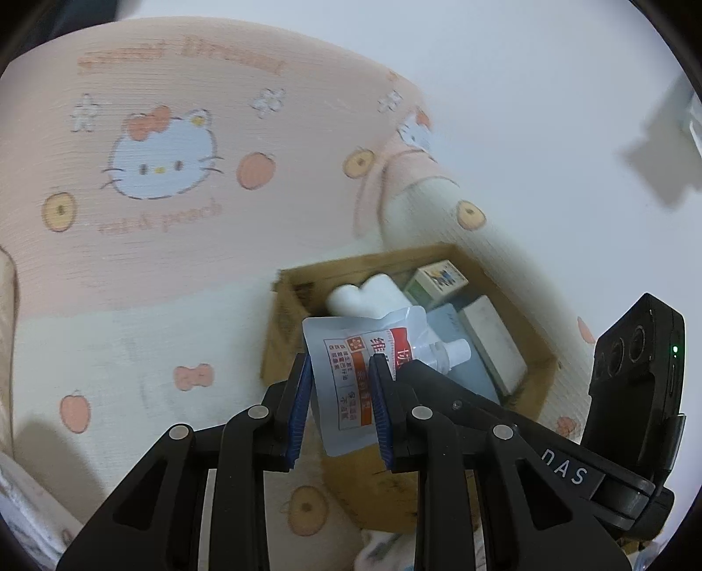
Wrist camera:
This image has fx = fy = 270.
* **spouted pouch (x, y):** [351, 378]
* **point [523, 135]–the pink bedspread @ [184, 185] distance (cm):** 63.0
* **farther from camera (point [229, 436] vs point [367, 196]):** point [367, 196]
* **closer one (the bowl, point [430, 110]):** Not in frame.
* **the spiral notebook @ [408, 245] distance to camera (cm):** Spiral notebook not visible.
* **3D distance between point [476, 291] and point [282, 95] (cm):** 44.5
